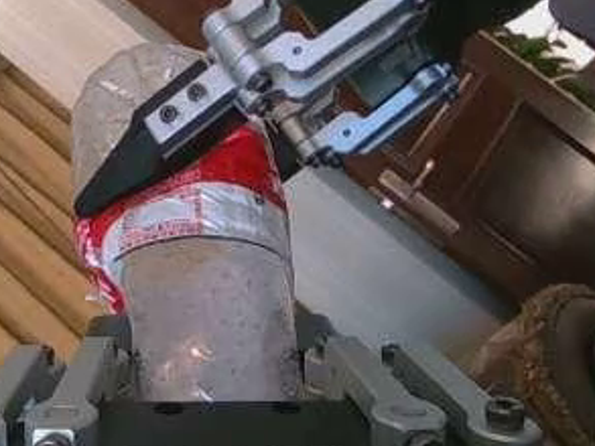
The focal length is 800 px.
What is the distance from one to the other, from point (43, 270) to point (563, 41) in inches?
101.69

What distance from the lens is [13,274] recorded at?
2.524 meters

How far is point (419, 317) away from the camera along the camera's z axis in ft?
7.631

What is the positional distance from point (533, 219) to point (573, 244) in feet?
0.410

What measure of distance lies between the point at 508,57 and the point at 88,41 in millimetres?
1291

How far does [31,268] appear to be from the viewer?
101.37 inches

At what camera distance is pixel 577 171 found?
246.2 centimetres

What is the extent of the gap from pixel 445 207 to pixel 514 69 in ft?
2.073

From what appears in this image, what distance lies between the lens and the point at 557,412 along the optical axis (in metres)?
1.152

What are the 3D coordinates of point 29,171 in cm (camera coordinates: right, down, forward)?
(-97.4, -18.4, 281.0)

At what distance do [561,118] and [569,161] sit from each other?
0.485 ft

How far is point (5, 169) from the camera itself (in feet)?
9.030

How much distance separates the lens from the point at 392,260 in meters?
2.254

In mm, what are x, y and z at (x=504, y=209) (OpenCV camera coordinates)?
(546, -40, 2264)

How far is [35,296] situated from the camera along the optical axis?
2520 mm

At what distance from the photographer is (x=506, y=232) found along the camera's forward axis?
223.0 centimetres

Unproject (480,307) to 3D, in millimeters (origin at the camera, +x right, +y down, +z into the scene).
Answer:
(466, 215, 2216)
